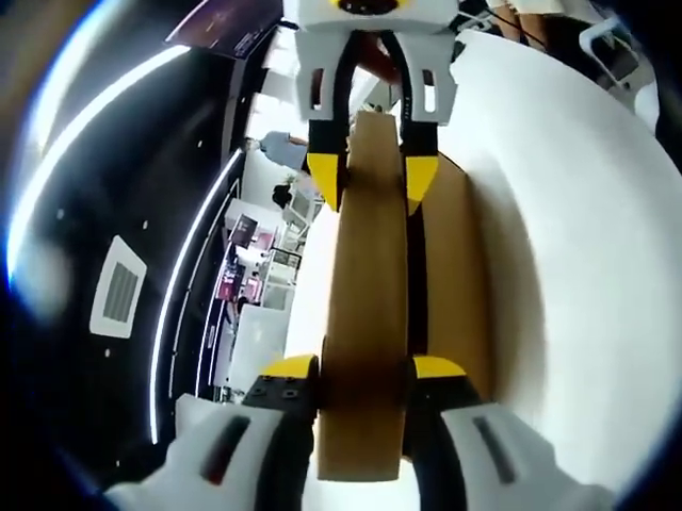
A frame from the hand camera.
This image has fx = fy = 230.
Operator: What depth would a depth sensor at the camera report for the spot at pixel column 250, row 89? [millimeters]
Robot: Around 3595 millimetres.
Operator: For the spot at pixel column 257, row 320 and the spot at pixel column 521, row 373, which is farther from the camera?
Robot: The spot at pixel column 257, row 320.
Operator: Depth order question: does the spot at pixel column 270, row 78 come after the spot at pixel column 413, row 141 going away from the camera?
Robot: Yep.
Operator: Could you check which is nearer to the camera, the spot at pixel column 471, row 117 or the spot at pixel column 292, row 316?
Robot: The spot at pixel column 471, row 117.
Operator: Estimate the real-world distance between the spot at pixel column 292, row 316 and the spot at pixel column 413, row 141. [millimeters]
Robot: Around 931 millimetres.
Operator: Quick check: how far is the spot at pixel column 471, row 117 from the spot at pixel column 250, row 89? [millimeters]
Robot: Around 5539 millimetres.
